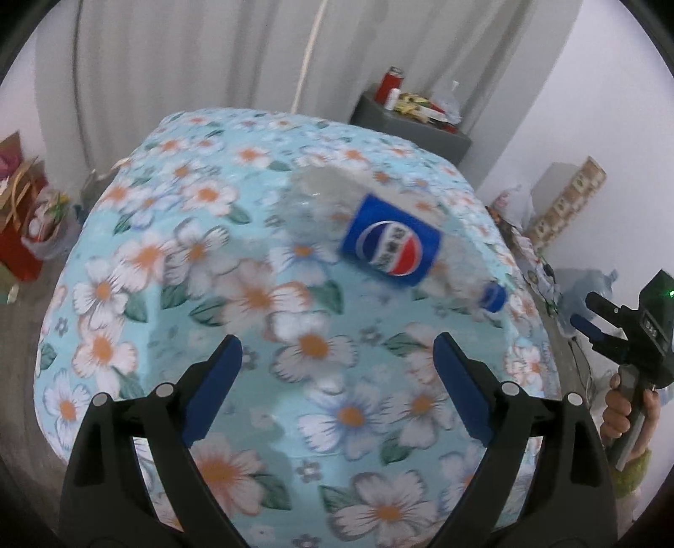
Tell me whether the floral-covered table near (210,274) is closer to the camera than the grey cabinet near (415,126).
yes
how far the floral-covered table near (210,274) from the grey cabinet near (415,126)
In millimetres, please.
1035 millimetres
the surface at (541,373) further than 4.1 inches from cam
yes
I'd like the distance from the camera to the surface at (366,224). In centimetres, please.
20.8 centimetres
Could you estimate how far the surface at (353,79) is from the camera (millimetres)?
889 millimetres
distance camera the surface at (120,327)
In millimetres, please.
139 millimetres
